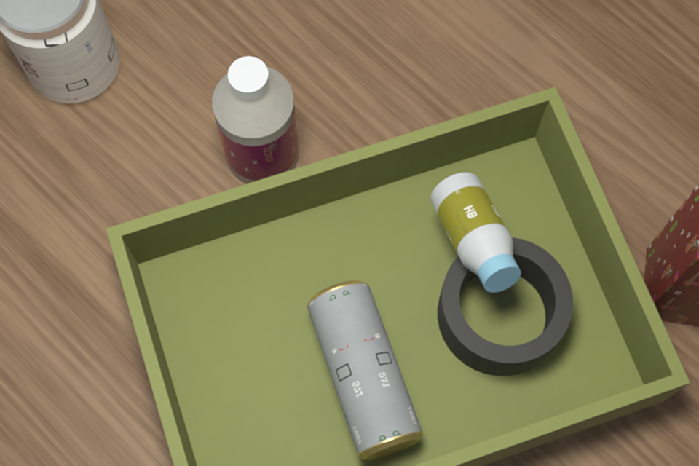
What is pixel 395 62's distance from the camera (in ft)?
3.238

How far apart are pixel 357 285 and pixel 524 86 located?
25.8cm

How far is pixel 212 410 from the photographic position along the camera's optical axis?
878 millimetres

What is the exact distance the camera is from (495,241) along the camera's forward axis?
0.826m

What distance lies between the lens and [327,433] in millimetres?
872

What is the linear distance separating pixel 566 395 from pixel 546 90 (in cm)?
24.9

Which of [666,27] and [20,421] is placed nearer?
[20,421]

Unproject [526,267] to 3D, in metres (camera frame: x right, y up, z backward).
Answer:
(0.144, -0.028, -0.889)

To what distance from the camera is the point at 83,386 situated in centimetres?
88.7

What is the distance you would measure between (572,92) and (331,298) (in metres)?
0.303

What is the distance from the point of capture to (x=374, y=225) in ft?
3.055

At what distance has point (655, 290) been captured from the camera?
0.868m

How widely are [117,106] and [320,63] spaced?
18.6 centimetres

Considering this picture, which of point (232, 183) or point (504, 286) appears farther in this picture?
point (232, 183)

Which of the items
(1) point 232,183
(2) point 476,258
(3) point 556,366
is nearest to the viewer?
(2) point 476,258

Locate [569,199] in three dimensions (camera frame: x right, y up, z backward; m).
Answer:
(0.186, 0.028, -0.920)

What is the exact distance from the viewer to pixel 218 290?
911mm

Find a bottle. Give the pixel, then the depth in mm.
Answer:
(476, 230), 831 mm
